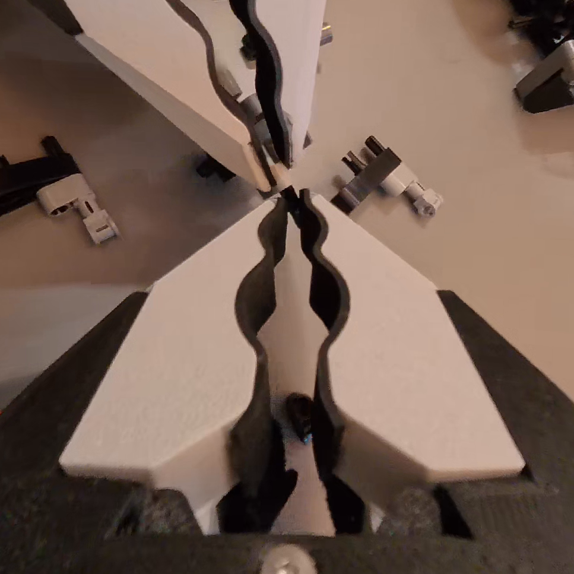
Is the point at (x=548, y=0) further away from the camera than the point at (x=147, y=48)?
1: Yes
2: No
1
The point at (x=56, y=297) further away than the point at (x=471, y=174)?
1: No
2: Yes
1
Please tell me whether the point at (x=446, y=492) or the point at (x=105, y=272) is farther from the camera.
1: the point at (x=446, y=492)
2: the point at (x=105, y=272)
2
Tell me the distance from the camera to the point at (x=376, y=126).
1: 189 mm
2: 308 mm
1
